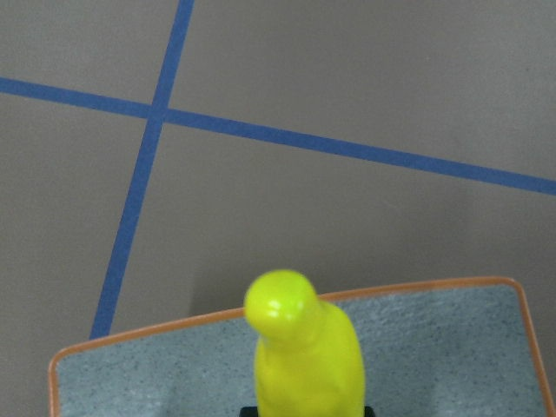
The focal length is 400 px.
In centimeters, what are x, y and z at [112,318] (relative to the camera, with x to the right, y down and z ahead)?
(-9.5, 6.2, 23.0)

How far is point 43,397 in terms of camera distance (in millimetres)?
220

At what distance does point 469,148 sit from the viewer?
26.3 cm

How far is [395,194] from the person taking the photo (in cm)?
25.4

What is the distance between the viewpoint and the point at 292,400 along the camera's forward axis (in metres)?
0.123

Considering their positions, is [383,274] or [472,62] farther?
[472,62]

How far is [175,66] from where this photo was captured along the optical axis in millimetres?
263

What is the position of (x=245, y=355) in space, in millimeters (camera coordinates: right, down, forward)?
(-14, 65, 179)

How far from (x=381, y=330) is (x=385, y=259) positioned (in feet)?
0.231

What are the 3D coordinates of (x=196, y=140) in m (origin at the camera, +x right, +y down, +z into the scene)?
(-0.051, -0.044, 0.254)

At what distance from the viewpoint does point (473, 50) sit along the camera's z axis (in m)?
0.277

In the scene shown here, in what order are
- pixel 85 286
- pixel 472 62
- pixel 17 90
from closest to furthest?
pixel 85 286 → pixel 17 90 → pixel 472 62

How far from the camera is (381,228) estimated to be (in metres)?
0.249

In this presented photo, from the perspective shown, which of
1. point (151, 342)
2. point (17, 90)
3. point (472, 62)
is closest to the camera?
point (151, 342)

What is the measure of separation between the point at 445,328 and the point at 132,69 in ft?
0.776

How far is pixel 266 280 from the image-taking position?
0.093 meters

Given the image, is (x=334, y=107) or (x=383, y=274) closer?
(x=383, y=274)

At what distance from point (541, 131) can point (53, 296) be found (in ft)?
1.061

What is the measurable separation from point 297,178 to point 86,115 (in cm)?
13.8

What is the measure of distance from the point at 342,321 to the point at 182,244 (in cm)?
14.3

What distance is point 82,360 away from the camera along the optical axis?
0.546ft

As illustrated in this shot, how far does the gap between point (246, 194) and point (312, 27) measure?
0.125 m

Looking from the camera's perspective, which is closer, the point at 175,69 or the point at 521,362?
the point at 521,362
